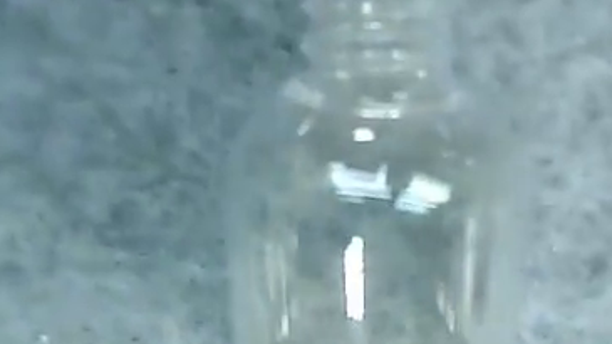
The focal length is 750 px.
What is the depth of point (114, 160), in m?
0.124
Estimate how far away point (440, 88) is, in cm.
10.9
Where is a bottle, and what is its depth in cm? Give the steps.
Pixel: (373, 240)
Endpoints: (232, 297), (517, 297)
Apparent span = 517 - 232 = 285 px
Actual span ≈ 4.9 cm
Depth = focal length · actual span / apparent span = 750 · 4.9 / 285 = 12.9 cm
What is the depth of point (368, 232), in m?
0.118
